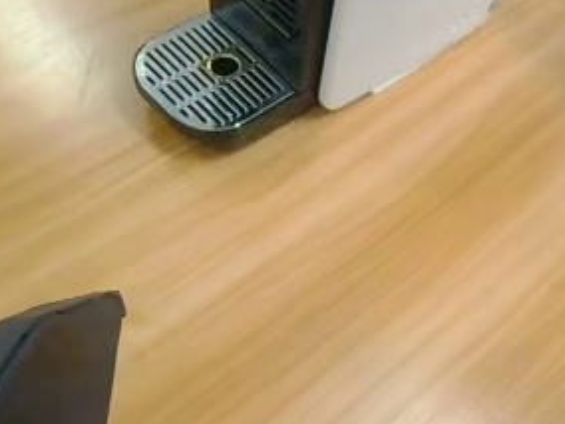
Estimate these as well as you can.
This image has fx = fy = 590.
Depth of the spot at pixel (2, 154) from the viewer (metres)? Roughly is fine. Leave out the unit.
0.38
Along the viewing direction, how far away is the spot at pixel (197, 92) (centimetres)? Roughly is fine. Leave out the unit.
39
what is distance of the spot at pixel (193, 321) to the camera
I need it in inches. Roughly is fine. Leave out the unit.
13
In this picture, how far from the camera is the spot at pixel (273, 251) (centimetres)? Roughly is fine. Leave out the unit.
36
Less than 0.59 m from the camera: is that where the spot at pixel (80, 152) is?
yes
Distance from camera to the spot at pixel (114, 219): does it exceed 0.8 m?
no
